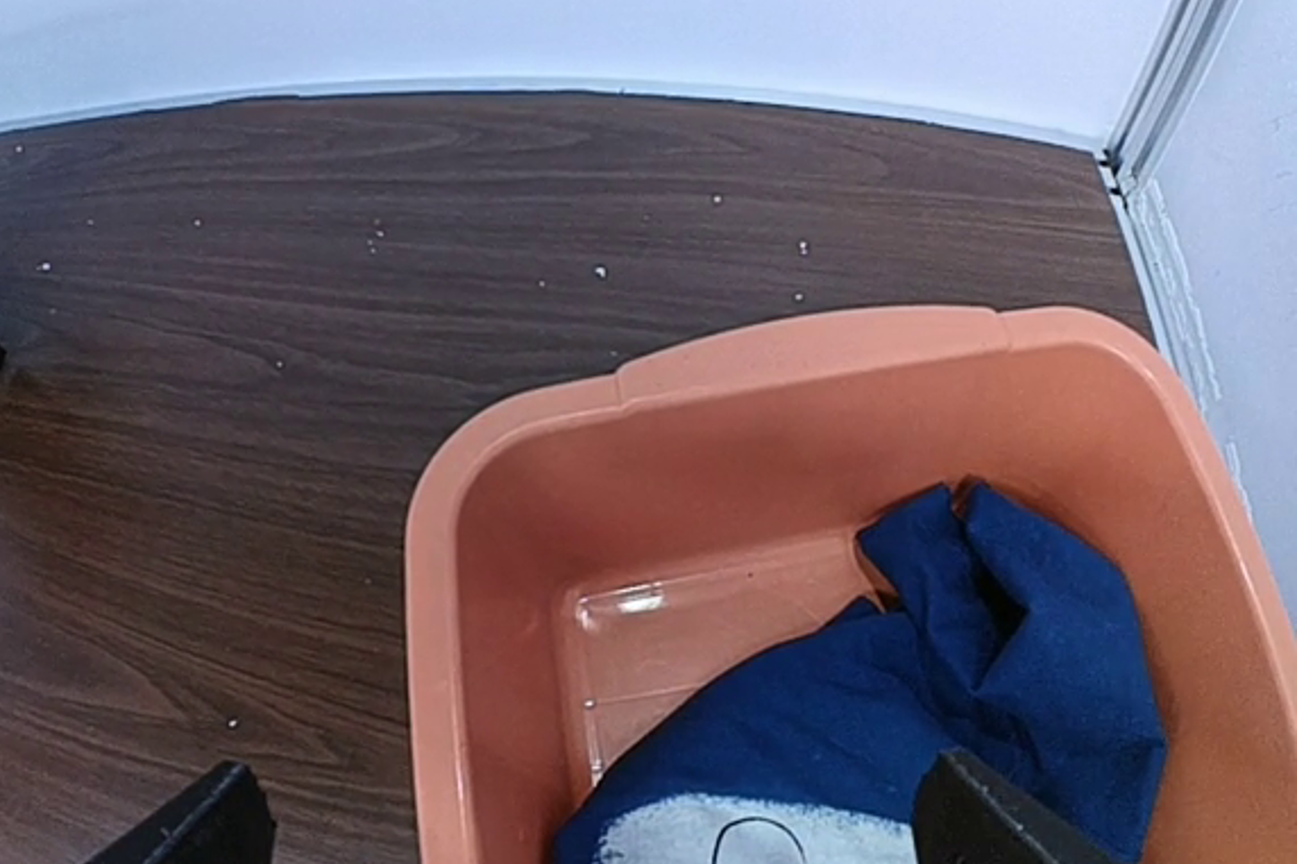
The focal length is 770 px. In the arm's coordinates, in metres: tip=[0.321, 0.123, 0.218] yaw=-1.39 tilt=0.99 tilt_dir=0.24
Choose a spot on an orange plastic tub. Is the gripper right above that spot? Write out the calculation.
Orange plastic tub: at (624, 531)
Going straight down, the gripper lands at: (637, 830)
Error right in the picture: about -0.002 m
Error up in the picture: about 0.112 m
Picture right, in the arm's axes = (cos(yaw), sin(yaw)) = (cos(-1.39), sin(-1.39)) = (0.180, -0.984)
Picture up, in the arm's axes = (-sin(yaw), cos(yaw)) = (0.984, 0.180)
Move = error right * picture right + error up * picture up = -0.002 * (0.180, -0.984) + 0.112 * (0.984, 0.180) = (0.110, 0.022) m
New position = tip + move = (0.321, 0.123) + (0.110, 0.022) = (0.431, 0.145) m
Distance to move = sqrt(0.110^2 + 0.022^2) = 0.112 m
Lined up (within 0.02 m)? 0.112 >= 0.02, so no
